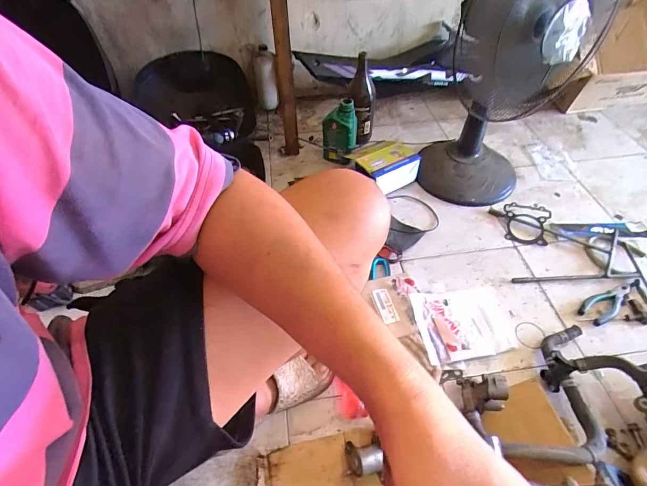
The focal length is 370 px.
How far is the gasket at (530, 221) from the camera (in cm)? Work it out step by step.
Opposite edges: (504, 216), (551, 216)
Real size ≈ 12.2 cm
Size in the image = 551 − 504 = 47 px
Distance from the camera = focal length × real size ÷ size in the image = 370 × 12.2 ÷ 47 = 96.0 cm
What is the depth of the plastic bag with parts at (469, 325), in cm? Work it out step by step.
Opposite edges: (418, 331), (507, 313)
Real size ≈ 18.7 cm
Size in the image = √((507 − 418)² + (331 − 313)²) = 91 px
Distance from the camera = focal length × real size ÷ size in the image = 370 × 18.7 ÷ 91 = 76.0 cm
